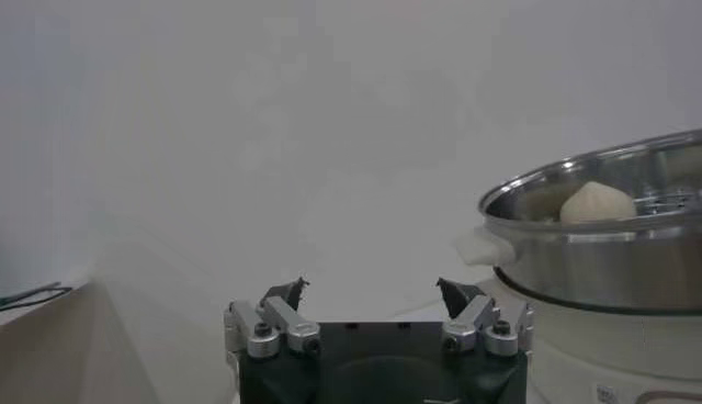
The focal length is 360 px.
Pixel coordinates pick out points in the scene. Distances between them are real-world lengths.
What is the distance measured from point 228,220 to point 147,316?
0.25 metres

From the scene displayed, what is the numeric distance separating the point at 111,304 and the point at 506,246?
2.307 ft

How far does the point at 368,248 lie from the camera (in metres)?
0.68

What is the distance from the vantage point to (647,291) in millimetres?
252

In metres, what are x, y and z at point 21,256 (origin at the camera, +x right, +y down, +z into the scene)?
(-0.595, 0.095, 0.641)

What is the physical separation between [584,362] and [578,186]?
9.04 inches

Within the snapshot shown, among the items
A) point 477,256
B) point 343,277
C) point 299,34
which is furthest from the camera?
point 343,277

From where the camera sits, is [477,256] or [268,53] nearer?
[477,256]

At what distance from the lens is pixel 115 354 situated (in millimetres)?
696

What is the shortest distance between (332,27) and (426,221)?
0.38 m

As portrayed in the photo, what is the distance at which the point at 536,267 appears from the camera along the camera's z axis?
0.31m

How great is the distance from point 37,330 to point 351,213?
63.2 centimetres

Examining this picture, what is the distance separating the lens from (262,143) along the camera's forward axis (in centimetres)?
63.3

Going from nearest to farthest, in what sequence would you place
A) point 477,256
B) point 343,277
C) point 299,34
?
point 477,256, point 299,34, point 343,277

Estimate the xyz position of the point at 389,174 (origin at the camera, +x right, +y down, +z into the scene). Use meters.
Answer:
(0.067, -0.053, 0.655)

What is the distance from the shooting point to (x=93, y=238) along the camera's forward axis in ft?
2.12

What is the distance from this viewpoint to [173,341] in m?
0.70

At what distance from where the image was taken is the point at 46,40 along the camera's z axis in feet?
1.91

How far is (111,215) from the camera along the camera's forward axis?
640mm

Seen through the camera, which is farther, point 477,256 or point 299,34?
point 299,34

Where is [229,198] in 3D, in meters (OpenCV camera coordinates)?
(-0.221, -0.010, 0.647)

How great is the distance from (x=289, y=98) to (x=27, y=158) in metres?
0.46

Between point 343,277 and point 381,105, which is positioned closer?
point 381,105
